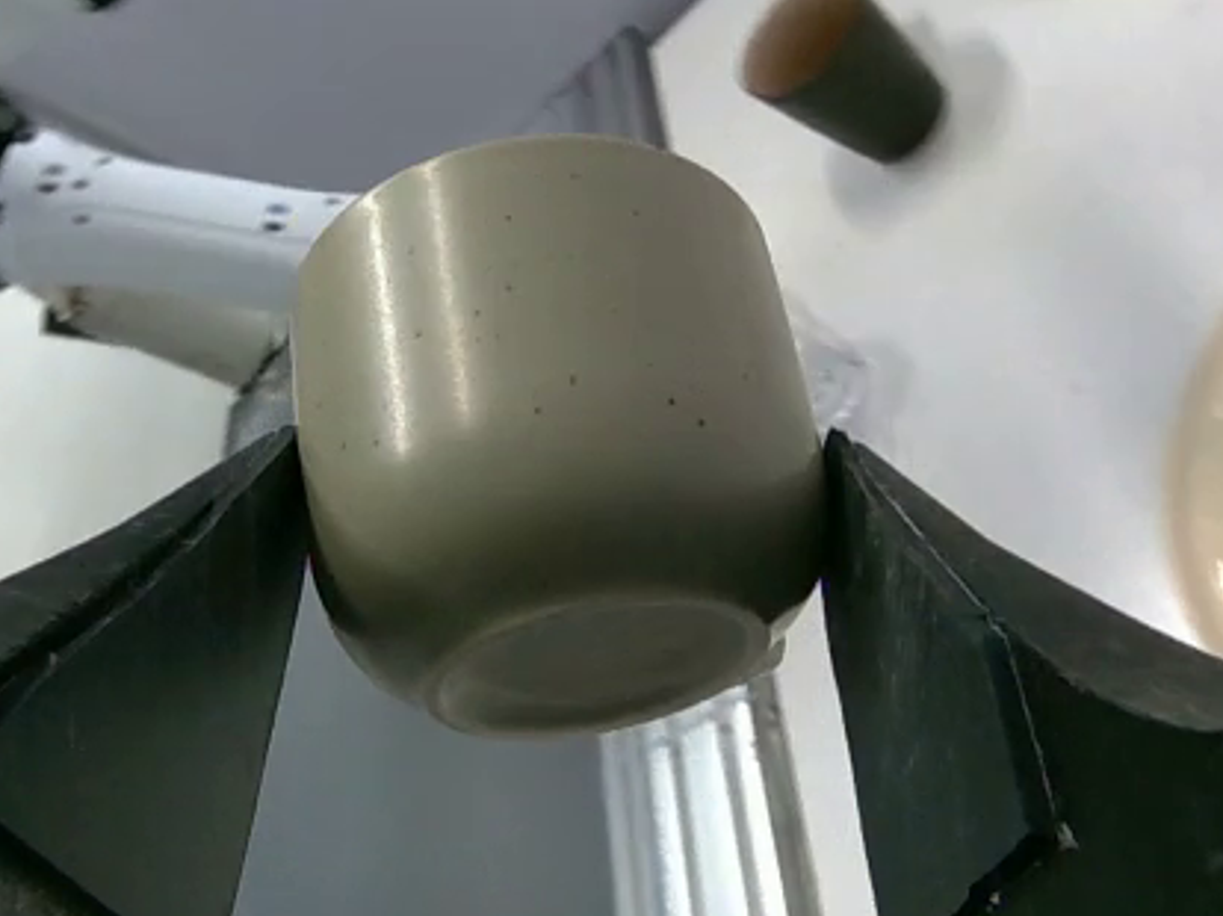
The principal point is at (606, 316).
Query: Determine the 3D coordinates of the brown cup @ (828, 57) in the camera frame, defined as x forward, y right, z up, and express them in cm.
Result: (50.1, 9.6, 11.1)
